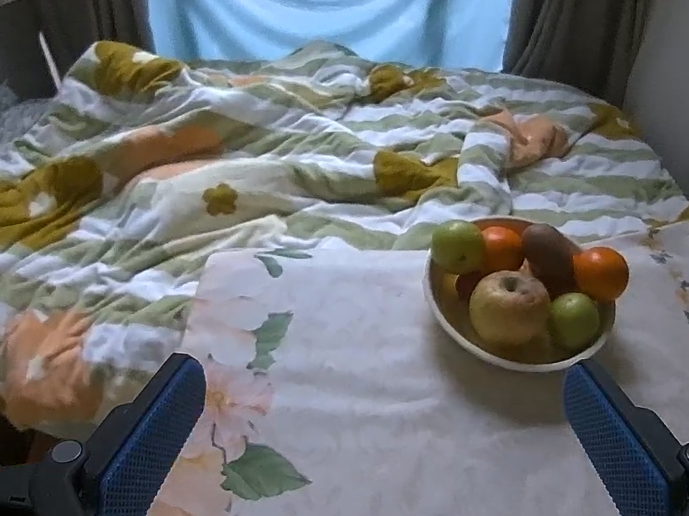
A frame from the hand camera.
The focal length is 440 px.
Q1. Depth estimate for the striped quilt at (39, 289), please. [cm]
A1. About 61.9 centimeters.

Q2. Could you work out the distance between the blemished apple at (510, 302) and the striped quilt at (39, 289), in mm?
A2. About 782 millimeters.

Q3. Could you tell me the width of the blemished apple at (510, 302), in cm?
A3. About 7.0 centimeters.

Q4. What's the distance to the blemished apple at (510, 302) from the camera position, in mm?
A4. About 359 millimeters.

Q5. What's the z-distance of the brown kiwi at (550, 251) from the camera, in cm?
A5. About 40.8 centimeters.

